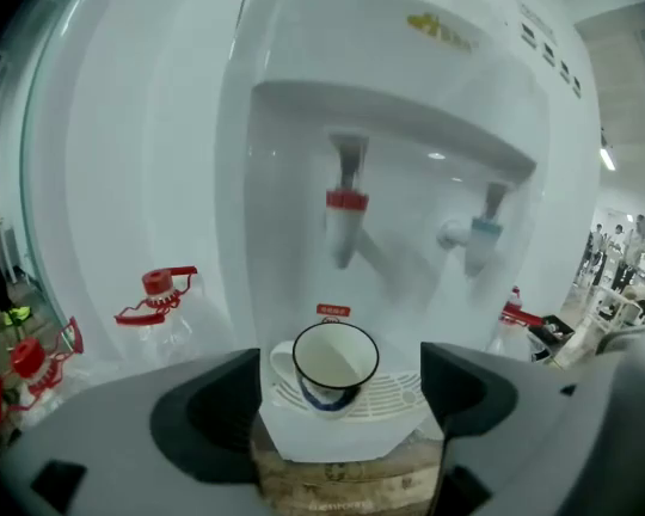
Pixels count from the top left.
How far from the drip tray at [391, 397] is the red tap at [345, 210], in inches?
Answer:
10
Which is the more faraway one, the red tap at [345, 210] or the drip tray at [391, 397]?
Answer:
drip tray
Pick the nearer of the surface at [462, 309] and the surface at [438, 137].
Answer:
surface at [438, 137]
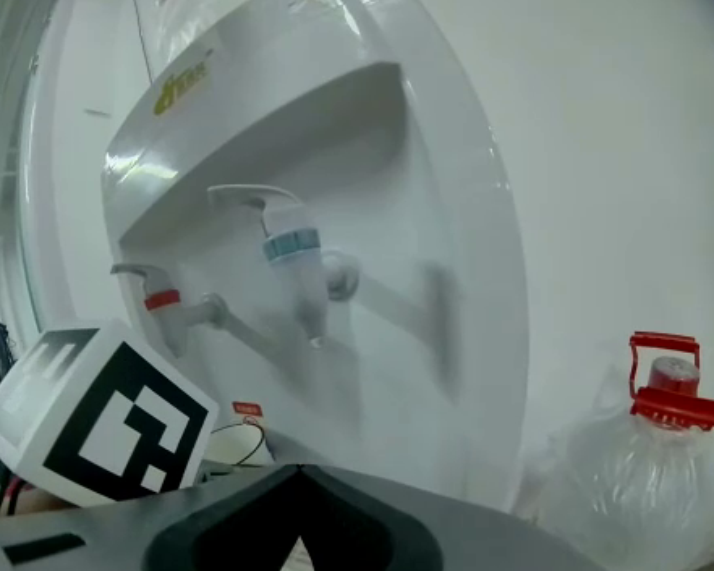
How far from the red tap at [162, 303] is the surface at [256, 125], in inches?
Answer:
5
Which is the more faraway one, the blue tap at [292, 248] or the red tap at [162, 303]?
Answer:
red tap
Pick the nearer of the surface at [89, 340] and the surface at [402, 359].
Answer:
surface at [89, 340]
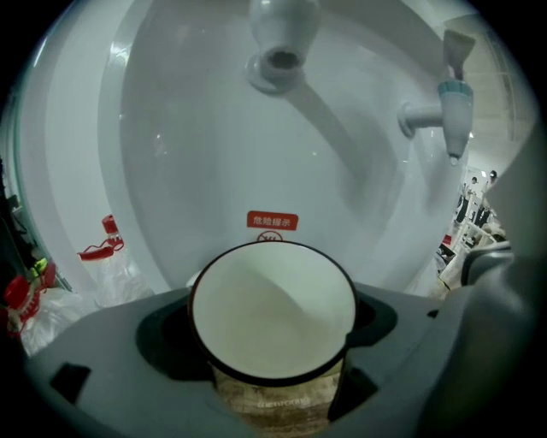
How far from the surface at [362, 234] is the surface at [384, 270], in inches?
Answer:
3
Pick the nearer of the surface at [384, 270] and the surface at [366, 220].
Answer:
surface at [366, 220]
